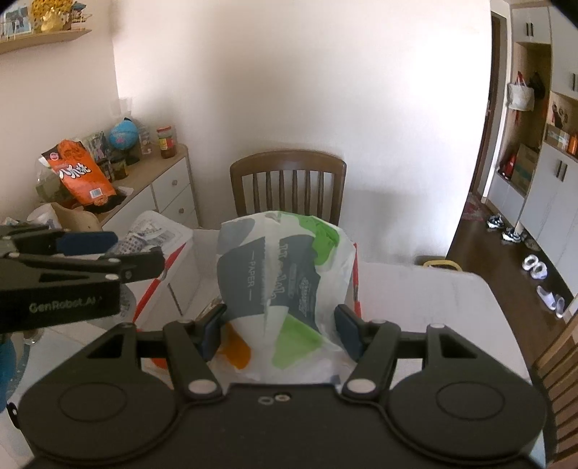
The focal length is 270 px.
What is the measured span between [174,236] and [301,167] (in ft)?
2.950

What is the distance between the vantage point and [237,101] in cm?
94.5

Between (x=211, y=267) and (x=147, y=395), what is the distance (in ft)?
1.436

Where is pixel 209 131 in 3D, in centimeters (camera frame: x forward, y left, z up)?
(103.7, 31.5, 49.1)

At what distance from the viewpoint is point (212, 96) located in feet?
3.082

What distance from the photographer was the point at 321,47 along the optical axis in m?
0.770

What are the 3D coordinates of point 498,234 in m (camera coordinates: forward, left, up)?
(1.884, -1.970, 0.119)

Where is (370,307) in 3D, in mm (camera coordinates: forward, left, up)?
(431, -146, -102)

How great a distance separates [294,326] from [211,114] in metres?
1.101

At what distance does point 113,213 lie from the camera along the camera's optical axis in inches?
26.65

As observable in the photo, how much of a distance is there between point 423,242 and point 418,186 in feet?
1.012

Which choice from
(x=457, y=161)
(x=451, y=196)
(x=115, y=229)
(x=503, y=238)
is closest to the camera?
(x=115, y=229)

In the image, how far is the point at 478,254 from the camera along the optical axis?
1.718 meters

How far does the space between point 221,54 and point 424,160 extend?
0.921m

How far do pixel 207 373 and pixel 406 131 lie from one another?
1104 millimetres

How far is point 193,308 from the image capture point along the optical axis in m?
0.435

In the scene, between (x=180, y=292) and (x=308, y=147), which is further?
(x=308, y=147)

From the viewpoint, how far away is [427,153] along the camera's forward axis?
944 mm

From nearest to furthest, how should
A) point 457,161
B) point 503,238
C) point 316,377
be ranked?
point 316,377 < point 457,161 < point 503,238

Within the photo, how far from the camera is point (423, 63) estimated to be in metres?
0.726

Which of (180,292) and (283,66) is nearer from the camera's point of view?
(180,292)

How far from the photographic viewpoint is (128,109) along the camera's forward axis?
0.988 metres

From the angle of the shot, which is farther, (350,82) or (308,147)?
(308,147)
